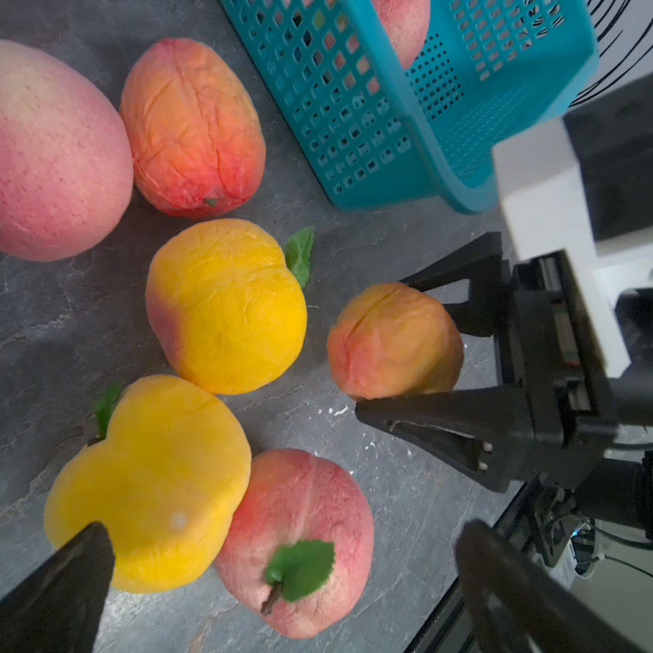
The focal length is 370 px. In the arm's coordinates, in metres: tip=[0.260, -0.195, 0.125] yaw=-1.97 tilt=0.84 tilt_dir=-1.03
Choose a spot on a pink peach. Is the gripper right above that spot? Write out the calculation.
Pink peach: pixel (303, 499)
Spot straight below the gripper: (210, 496)
Gap right in the picture ≈ 0.046 m
Gap up in the picture ≈ -0.009 m
Picture right, in the arm's axes = (cos(yaw), sin(yaw)) = (cos(-1.97), sin(-1.97)) = (-0.389, -0.921)
Picture up, in the arm's axes = (-sin(yaw), cos(yaw)) = (0.921, -0.389)
Move = gap right · picture right + gap up · picture up = 0.046 · (-0.389, -0.921) + (-0.009) · (0.921, -0.389) = (-0.026, -0.039) m
New position = tip + move = (0.260, -0.195) + (-0.026, -0.039) = (0.234, -0.234) m
Distance to move = √((-0.026)² + (-0.039)²) = 0.047 m
Lined up (within 0.02 m)? 0.047 ≥ 0.02, so no
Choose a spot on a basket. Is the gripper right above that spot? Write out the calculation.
Basket: pixel (386, 159)
Spot straight below the gripper: (210, 496)
Gap right in the picture ≈ 0.100 m
Gap up in the picture ≈ 0.160 m
Picture right, in the arm's axes = (cos(yaw), sin(yaw)) = (cos(-1.97), sin(-1.97)) = (-0.389, -0.921)
Picture up, in the arm's axes = (-sin(yaw), cos(yaw)) = (0.921, -0.389)
Move = gap right · picture right + gap up · picture up = 0.100 · (-0.389, -0.921) + 0.160 · (0.921, -0.389) = (0.108, -0.154) m
New position = tip + move = (0.260, -0.195) + (0.108, -0.154) = (0.368, -0.349) m
Distance to move = √(0.108² + (-0.154)²) = 0.188 m
Lined up (within 0.02 m)? 0.188 ≥ 0.02, so no
